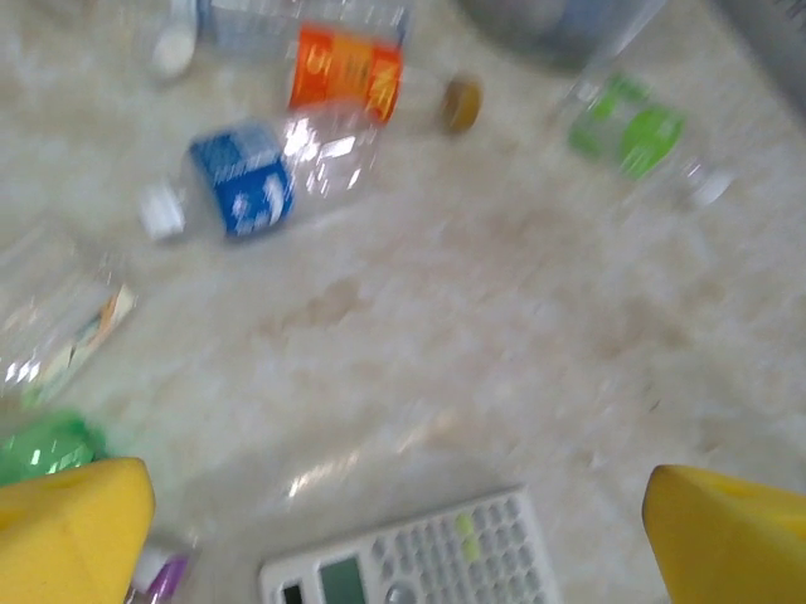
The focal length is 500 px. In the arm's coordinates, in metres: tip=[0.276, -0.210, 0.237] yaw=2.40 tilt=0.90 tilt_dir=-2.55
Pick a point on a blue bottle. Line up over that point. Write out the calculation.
Blue bottle: pixel (252, 189)
Where the gripper would land: (290, 507)
Offset right in the picture ≈ -0.043 m
Offset up in the picture ≈ 0.176 m
Picture right, in the arm's axes = (cos(yaw), sin(yaw)) = (cos(2.40), sin(2.40)) = (-0.737, 0.675)
Picture up, in the arm's axes = (-sin(yaw), cos(yaw)) = (-0.675, -0.737)
Move = offset right × picture right + offset up × picture up = -0.043 × (-0.737, 0.675) + 0.176 × (-0.675, -0.737) = (-0.087, -0.159) m
New position = tip + move = (0.276, -0.210) + (-0.087, -0.159) = (0.189, -0.369) m
Length of the move = √((-0.087)² + (-0.159)²) = 0.181 m
Lined up to begin with (within 0.02 m)? 0.181 ≥ 0.02, so no
